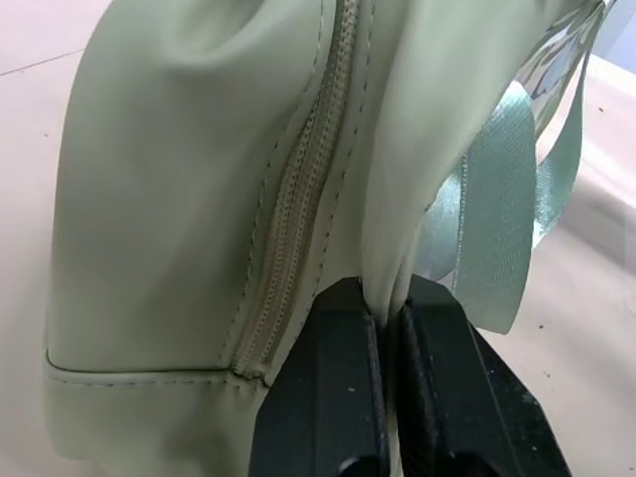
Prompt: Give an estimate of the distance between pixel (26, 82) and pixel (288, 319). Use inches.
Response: 9in.

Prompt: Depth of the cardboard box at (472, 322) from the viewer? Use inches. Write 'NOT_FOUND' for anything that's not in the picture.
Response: NOT_FOUND

